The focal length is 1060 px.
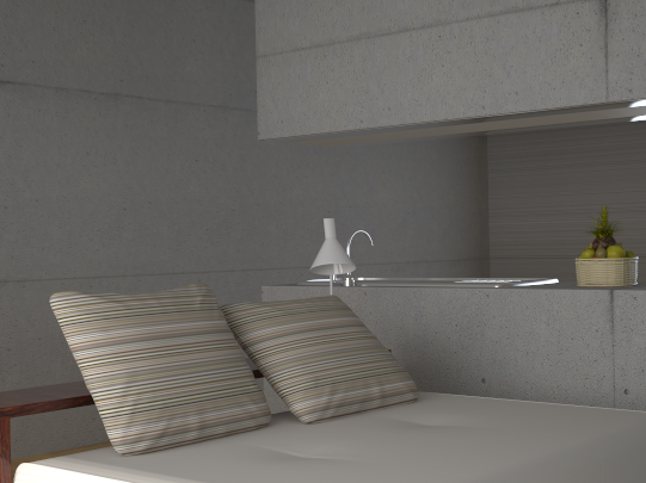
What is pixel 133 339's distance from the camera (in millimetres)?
4096

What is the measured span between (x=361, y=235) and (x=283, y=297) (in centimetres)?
239

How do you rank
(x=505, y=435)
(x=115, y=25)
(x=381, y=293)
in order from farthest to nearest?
(x=115, y=25)
(x=381, y=293)
(x=505, y=435)

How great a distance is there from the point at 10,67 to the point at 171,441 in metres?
3.47

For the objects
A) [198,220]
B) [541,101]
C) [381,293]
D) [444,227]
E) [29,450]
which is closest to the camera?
[541,101]

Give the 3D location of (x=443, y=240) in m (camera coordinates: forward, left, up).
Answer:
(9.98, -1.15, 0.01)

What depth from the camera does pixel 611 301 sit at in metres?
5.25

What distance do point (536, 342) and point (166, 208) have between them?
3.07m

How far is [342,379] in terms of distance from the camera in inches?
182

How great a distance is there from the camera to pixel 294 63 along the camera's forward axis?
6.71 m

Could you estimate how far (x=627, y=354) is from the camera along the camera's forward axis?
17.1ft

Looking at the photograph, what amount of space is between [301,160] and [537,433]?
15.7 feet

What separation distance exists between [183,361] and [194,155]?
3.72 meters

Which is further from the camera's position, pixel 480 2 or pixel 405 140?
pixel 405 140

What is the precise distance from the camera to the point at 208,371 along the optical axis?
4.22 meters

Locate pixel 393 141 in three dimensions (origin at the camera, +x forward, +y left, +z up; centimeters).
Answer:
(710, -48, 68)

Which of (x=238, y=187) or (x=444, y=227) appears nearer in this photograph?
(x=238, y=187)

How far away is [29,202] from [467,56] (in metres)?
2.88

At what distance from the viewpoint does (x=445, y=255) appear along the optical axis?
32.8 feet

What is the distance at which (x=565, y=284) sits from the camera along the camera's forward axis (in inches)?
236

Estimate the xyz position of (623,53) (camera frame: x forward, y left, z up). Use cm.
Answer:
(519, -150, 94)

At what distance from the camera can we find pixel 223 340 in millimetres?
4407

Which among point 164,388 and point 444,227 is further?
point 444,227
